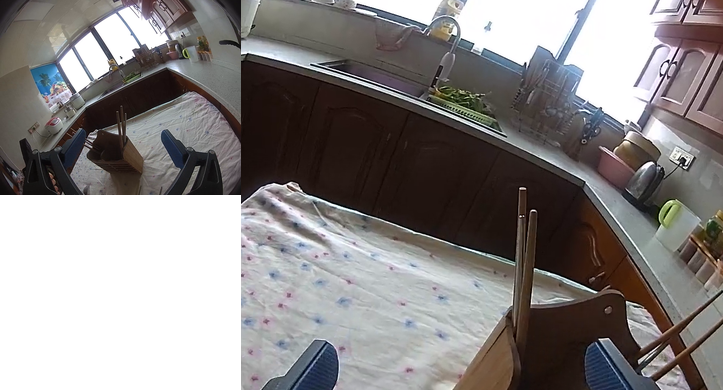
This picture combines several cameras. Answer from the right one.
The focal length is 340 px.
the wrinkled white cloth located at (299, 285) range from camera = 32.6 cm
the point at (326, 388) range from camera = 8.7 cm
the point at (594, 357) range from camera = 10.1 cm
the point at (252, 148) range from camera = 114.3 cm
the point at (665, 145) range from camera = 171.1 cm
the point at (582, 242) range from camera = 114.8 cm
